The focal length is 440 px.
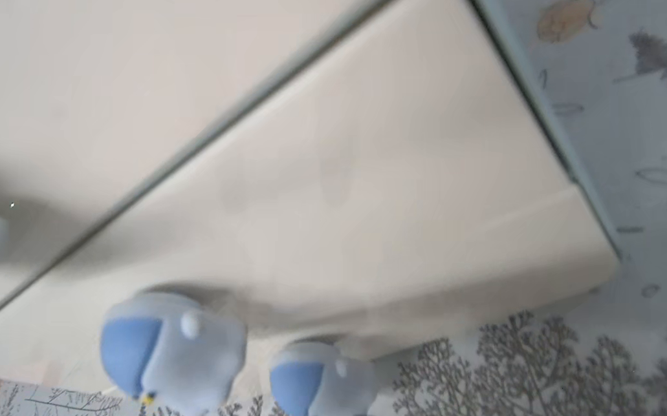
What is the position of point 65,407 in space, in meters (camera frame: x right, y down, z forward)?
(-0.188, 0.130, 0.290)

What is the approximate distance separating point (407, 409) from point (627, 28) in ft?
0.448

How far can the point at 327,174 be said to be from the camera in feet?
0.236

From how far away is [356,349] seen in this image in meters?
0.146

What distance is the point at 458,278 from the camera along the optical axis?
0.110m

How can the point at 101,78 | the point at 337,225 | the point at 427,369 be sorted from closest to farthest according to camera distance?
the point at 101,78
the point at 337,225
the point at 427,369

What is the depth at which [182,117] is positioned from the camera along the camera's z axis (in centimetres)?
6.0

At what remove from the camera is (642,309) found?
0.395 ft

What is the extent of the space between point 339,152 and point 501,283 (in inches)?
2.68

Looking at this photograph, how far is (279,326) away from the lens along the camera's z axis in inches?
4.84

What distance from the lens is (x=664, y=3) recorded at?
0.147m

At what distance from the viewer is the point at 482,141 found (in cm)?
7.0

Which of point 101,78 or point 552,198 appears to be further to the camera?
point 552,198

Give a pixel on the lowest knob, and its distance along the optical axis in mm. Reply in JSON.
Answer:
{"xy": [319, 388], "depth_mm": 125}

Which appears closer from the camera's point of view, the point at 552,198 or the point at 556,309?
the point at 552,198

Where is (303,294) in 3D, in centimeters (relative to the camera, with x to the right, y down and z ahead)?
(-0.8, 2.0, 10.8)

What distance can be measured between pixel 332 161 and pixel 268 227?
0.021m
